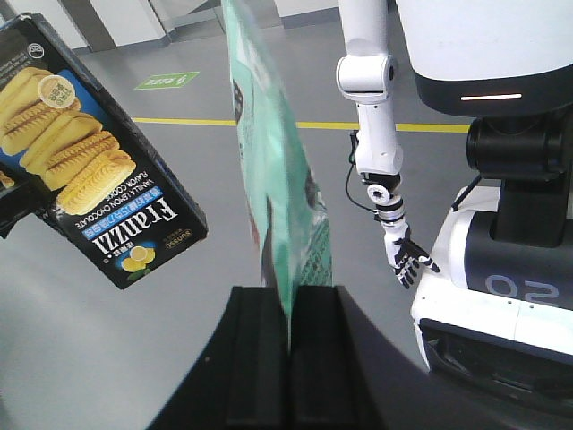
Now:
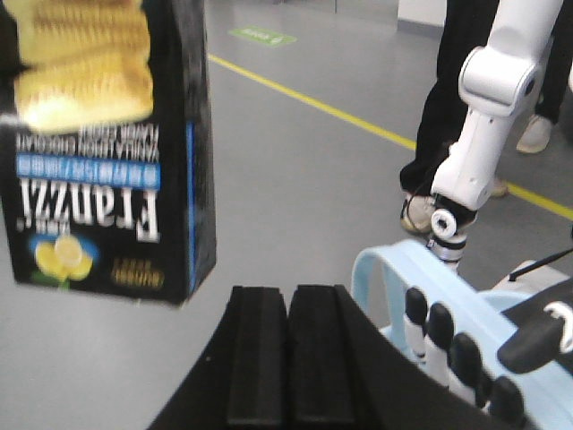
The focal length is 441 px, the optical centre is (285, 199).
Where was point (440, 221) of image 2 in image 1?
[375, 193]
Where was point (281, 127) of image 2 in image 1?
[221, 158]
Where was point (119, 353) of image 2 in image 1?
hidden
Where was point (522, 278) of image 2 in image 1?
[461, 205]
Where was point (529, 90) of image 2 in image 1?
[391, 75]
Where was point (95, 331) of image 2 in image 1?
[137, 412]
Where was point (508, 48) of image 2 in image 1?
[362, 51]
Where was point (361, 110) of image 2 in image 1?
hidden
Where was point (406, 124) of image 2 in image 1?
[327, 110]
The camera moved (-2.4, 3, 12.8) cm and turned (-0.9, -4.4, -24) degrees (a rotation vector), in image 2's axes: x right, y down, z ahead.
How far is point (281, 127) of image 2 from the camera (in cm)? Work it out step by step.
Same point in image 1: (221, 158)
Lens distortion: small
With the camera's turn undone = (221, 158) rotated by (0.9, 4.4, 24) degrees = (278, 136)
Parallax in y = 136 - 127 = 9 px, too small to triangulate
Depth ≈ 242.1 cm
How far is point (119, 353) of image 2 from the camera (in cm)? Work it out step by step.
Same point in image 1: hidden, so can't triangulate
Depth ≈ 126.0 cm
